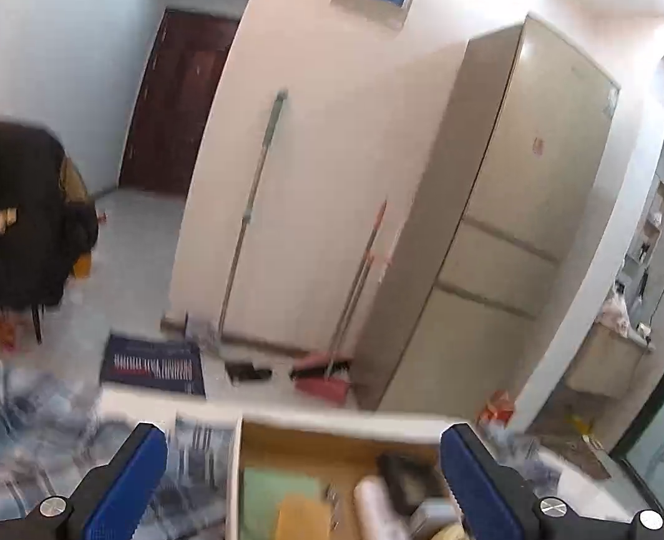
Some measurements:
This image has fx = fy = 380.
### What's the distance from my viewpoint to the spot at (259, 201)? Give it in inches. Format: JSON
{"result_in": 62.3}

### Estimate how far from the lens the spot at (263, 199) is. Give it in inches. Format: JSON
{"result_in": 62.4}

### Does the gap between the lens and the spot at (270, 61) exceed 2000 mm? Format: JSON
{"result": false}

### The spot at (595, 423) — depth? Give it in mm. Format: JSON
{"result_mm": 2184}

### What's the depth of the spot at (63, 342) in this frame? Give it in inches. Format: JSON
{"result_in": 52.3}

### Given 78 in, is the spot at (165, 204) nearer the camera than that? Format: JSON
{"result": false}

